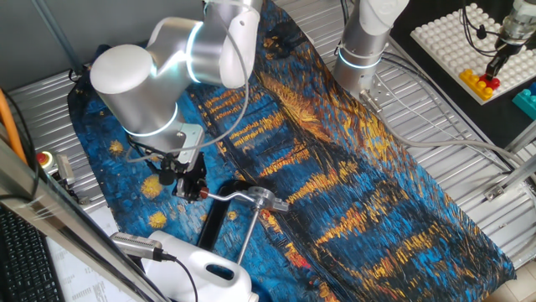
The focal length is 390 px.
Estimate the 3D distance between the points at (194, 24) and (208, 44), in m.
0.055
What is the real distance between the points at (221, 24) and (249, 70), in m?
0.087
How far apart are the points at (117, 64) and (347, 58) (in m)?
0.731
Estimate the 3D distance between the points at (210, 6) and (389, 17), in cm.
52.0
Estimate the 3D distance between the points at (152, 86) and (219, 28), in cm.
13.9
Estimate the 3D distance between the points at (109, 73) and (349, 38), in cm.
70.7
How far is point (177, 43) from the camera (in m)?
0.607
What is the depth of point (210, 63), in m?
0.610
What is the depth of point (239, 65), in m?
0.612
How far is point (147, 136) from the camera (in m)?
0.656
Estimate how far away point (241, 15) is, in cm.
61.0
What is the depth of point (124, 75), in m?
0.542
